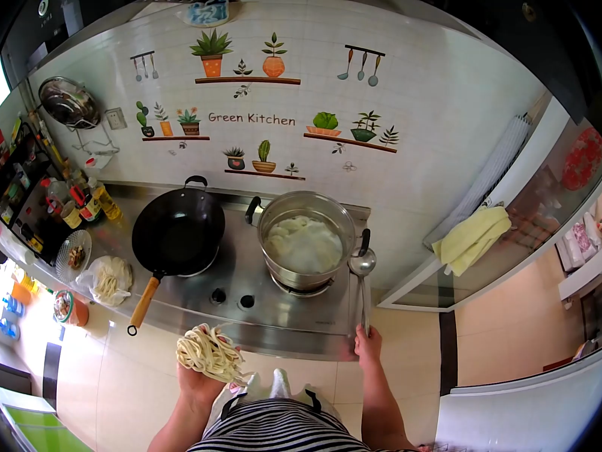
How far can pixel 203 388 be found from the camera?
28.8 cm

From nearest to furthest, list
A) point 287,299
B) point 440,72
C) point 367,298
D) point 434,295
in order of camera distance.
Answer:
1. point 440,72
2. point 367,298
3. point 287,299
4. point 434,295

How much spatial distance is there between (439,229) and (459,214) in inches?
6.17

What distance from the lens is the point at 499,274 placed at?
3.681 feet

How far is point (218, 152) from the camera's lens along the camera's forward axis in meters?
0.69

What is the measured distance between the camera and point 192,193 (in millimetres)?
685

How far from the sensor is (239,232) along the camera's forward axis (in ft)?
2.90

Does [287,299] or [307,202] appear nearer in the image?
[307,202]

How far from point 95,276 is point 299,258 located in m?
0.73

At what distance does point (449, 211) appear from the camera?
0.78 m

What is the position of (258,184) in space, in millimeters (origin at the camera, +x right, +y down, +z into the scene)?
(-149, -149, 808)

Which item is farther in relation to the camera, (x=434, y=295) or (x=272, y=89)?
(x=434, y=295)

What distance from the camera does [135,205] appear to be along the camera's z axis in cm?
112.2

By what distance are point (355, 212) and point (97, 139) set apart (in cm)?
109.9

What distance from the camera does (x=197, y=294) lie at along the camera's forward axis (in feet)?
2.19

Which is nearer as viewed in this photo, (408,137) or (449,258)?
(408,137)

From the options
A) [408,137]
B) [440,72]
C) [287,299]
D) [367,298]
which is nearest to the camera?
[440,72]

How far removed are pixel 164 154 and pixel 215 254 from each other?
0.40 m

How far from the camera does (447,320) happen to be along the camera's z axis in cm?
139.1

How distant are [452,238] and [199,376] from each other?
2.733ft

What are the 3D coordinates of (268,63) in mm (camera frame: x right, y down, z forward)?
(-73, -386, 448)

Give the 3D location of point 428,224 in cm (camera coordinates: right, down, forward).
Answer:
(55.2, -0.8, 89.5)

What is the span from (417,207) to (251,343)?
80.1 cm
